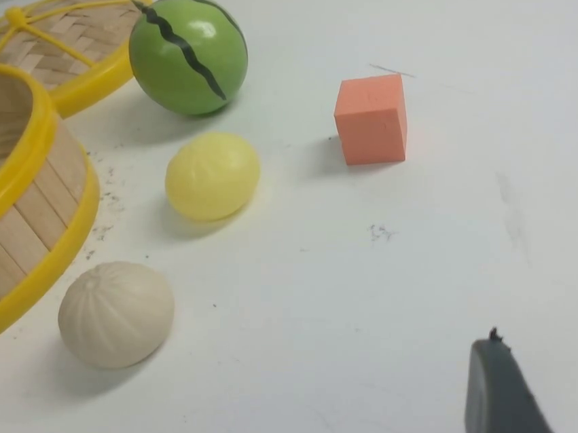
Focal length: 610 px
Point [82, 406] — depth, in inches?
About 11.1 inches from the camera.
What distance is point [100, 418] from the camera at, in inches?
10.8 inches.
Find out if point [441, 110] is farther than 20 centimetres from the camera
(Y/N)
Y
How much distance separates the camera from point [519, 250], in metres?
0.272 metres from the camera.
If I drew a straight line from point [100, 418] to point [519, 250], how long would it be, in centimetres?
Somewhere around 20.1 centimetres.
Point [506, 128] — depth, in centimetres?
The camera is 33.4 centimetres from point [506, 128].
